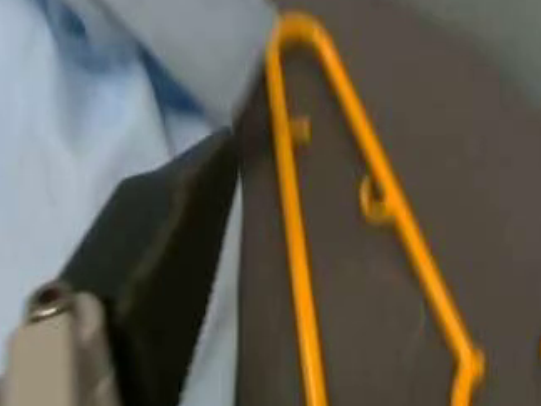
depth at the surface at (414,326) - 34.1 cm.
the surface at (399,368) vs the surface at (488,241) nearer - The surface at (399,368).
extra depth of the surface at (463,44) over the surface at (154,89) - 19.4 cm.
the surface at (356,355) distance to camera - 32.4 cm.
